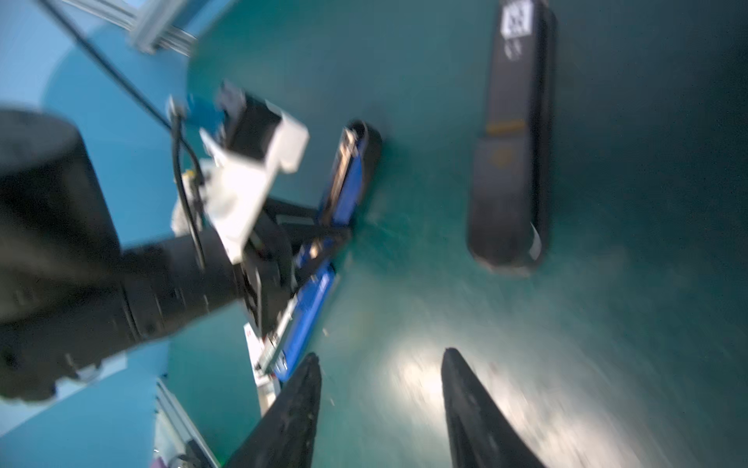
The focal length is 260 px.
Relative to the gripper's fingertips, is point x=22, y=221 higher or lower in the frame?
higher
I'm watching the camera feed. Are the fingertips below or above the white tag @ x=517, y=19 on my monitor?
below
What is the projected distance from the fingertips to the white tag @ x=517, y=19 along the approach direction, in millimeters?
107
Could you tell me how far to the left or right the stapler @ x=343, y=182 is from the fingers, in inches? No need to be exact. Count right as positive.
-1
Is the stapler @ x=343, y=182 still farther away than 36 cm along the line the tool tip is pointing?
no
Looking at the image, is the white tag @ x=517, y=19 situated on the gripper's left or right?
right
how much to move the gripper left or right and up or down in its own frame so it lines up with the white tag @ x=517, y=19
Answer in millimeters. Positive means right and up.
(77, 111)
